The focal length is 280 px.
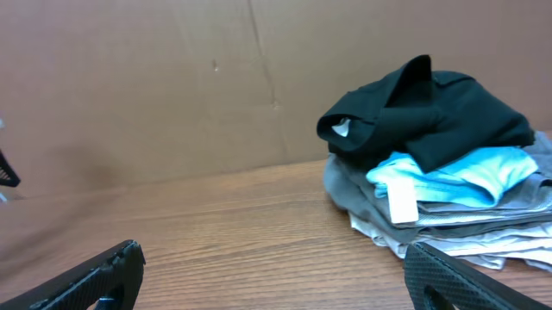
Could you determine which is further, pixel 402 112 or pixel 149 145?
pixel 149 145

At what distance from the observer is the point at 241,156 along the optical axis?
0.670m

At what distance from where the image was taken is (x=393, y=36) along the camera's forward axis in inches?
20.45

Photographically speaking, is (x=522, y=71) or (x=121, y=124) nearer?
(x=522, y=71)

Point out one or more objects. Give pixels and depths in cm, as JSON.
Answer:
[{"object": "brown cardboard wall", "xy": [172, 86], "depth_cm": 60.7}]

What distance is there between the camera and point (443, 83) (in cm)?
36.1

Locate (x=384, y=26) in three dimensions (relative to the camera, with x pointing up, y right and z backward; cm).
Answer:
(23.6, 20.5, -51.3)

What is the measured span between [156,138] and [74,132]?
0.216 metres

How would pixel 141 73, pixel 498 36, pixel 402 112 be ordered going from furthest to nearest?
pixel 141 73 → pixel 498 36 → pixel 402 112

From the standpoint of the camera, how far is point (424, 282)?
8.3cm

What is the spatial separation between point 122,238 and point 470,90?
61.2 centimetres

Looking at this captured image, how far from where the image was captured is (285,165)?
65.9 centimetres

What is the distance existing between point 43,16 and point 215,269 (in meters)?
0.614

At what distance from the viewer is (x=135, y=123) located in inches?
25.98

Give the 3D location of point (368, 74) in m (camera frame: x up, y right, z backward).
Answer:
(0.158, 0.190, -0.556)

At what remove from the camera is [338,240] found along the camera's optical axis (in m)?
0.398

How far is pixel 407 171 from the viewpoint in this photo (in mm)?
322

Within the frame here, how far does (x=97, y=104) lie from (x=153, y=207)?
0.276 metres
